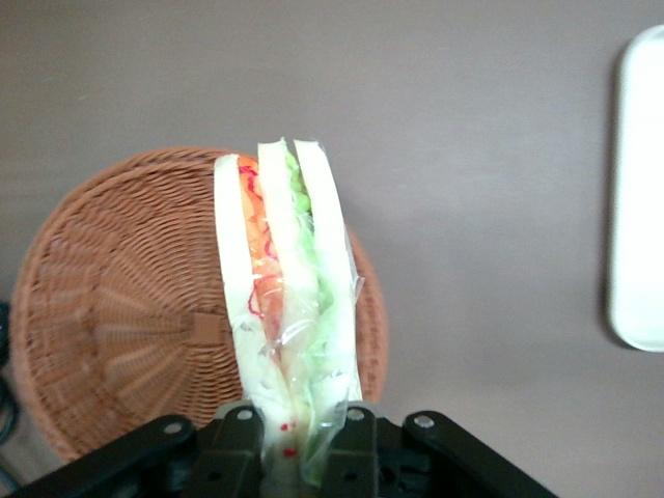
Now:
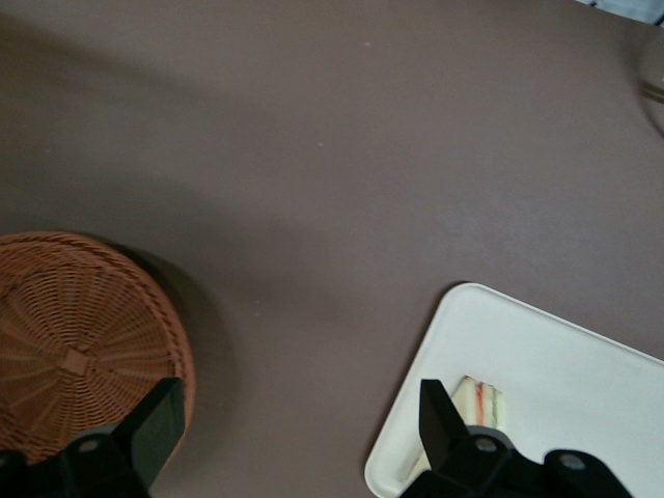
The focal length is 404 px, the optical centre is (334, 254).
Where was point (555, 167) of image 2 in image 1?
out of view
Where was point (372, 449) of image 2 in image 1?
[607, 297]
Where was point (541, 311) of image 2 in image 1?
out of view
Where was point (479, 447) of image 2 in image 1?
on the gripper
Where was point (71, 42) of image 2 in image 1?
out of view
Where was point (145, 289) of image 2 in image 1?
hidden
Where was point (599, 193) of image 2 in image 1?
out of view
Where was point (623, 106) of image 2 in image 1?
out of view
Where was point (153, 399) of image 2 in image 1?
on the gripper
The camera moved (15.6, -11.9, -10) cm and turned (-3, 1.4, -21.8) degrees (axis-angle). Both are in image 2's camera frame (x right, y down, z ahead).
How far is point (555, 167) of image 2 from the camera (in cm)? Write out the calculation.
In image 1: out of view, so can't triangulate
Depth by eye: about 41.9 cm
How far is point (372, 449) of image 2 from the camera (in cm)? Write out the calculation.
In image 1: (607, 297)
Lens distortion: small
Corrected for the turn = (607, 297) rotated by (3, -1.4, 21.8) degrees = (560, 370)
Shift in x = 560 - 372 = 188 px
Pixels from centre = 560 - 334 = 226 px
Depth = (focal length * move right - pixels from centre * move ahead) / shift = (404 * 15.6 - 226 * (-10)) / 188 = (6302.4 - (-2260)) / 188 = 8562.4 / 188 = 45.5 cm
